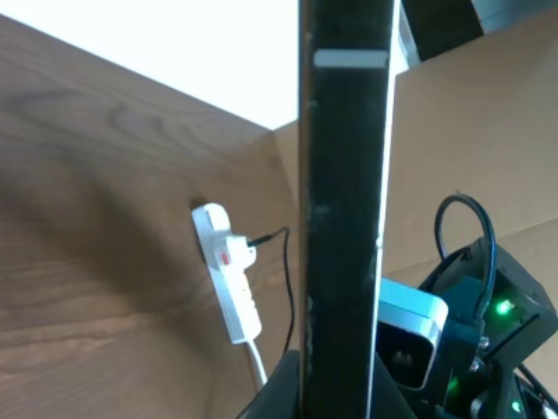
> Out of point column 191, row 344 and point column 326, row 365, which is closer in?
point column 326, row 365
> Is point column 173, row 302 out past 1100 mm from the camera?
nope
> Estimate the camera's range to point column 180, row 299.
about 590 mm
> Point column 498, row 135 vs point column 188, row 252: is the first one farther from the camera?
yep
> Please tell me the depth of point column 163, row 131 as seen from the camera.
about 689 mm
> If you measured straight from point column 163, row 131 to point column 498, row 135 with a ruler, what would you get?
about 648 mm
